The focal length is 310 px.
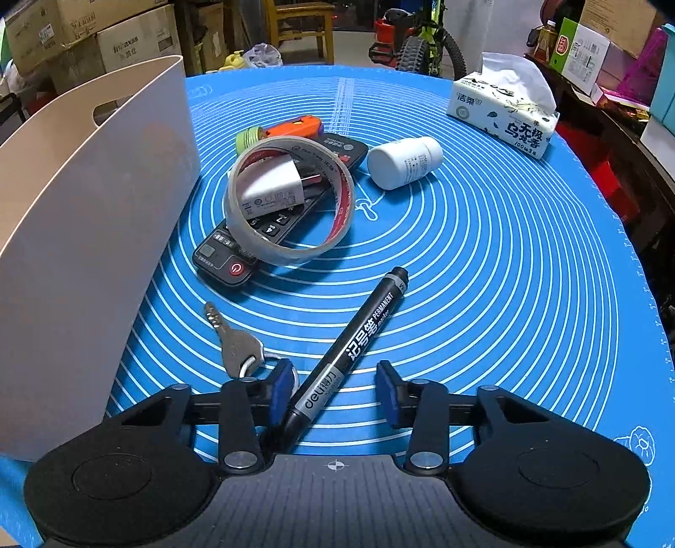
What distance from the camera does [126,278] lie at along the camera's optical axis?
15.7 cm

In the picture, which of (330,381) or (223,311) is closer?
(330,381)

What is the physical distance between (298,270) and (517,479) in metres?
0.177

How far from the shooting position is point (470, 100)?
0.982 feet

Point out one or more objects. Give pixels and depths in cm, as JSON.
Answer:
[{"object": "marker", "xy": [350, 350], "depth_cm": 16.0}]

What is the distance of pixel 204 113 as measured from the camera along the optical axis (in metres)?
0.336

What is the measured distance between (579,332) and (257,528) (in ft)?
0.781

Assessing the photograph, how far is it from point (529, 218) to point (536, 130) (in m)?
0.134

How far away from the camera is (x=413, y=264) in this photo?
0.207 m

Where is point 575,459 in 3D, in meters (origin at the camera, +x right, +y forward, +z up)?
(0.051, 0.046, -0.035)

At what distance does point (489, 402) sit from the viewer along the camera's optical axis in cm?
7.8

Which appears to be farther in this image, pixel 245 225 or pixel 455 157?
pixel 455 157

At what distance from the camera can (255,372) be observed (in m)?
0.167

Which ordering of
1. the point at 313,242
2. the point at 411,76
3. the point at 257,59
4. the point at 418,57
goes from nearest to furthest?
the point at 313,242 → the point at 411,76 → the point at 418,57 → the point at 257,59

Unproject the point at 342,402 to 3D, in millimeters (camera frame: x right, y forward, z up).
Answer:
(3, 159, -56)

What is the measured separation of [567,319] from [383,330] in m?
0.142

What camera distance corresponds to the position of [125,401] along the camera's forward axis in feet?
0.498

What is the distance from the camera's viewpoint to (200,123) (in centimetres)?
32.3
